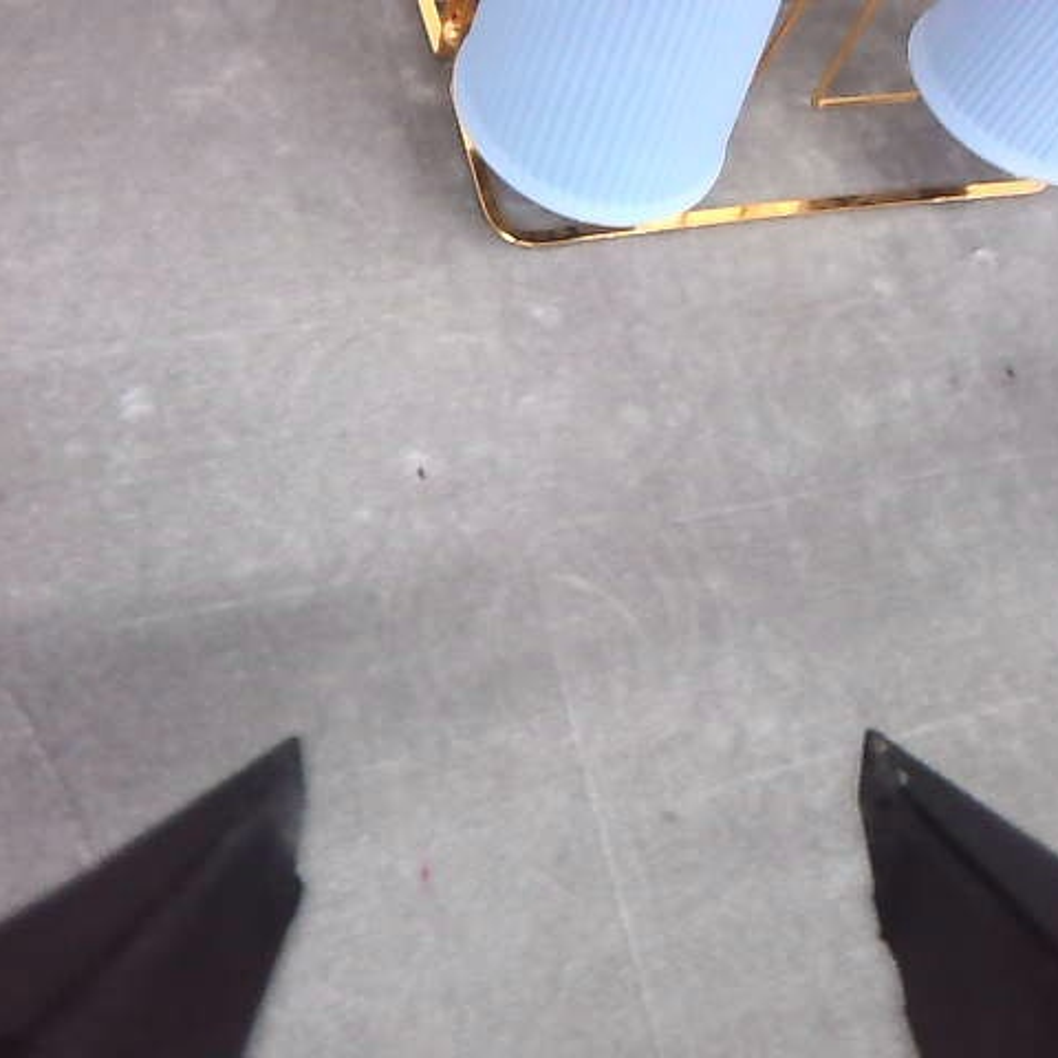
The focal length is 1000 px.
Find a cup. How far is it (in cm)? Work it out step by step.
Pixel: (605, 104)
Edge pixels: (457, 113), (737, 113)
Span in the image = 737 - 457 = 280 px
Real span ~ 7.9 cm
Depth = focal length * real span / span in the image = 1000 * 7.9 / 280 = 28.2 cm
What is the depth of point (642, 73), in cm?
25.2
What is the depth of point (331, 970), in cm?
25.0
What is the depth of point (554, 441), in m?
0.312
